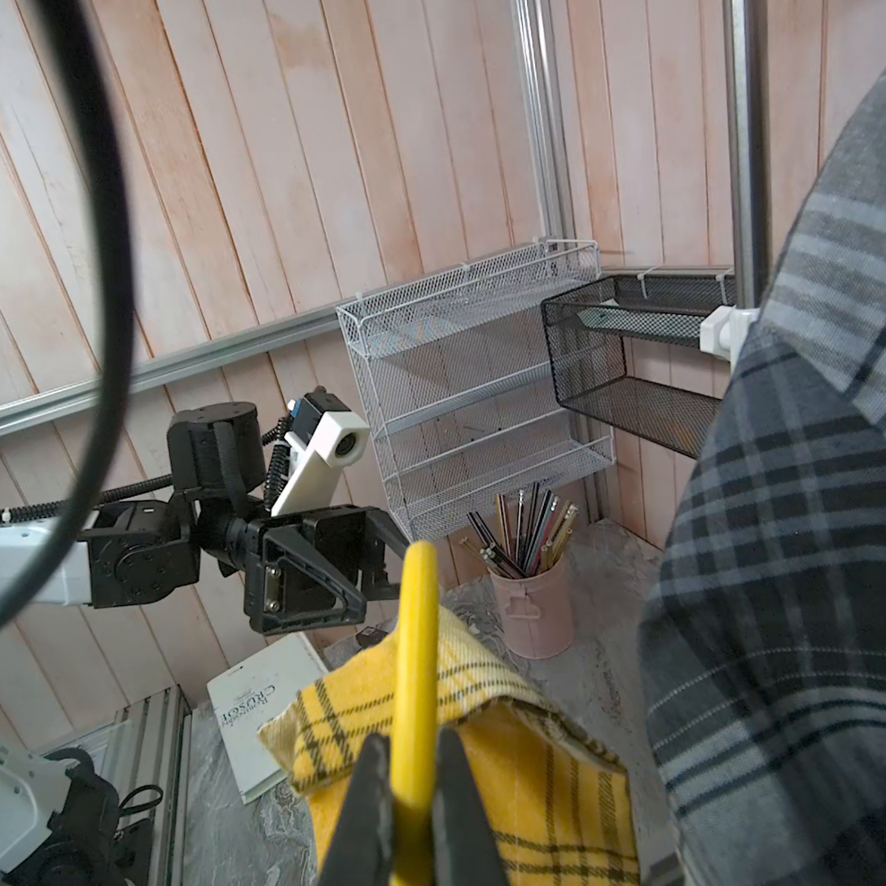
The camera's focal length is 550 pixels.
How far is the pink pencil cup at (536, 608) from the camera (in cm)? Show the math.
Actual size ≈ 10.6 cm
Opposite edges: (530, 578), (547, 657)
Size in the image = √((547 − 530)² + (657 − 578)²) = 81 px
Depth = focal length × actual size / size in the image = 550 × 10.6 / 81 = 72.0 cm
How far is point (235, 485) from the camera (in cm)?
41.2
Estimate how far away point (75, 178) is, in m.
0.64
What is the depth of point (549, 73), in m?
0.76
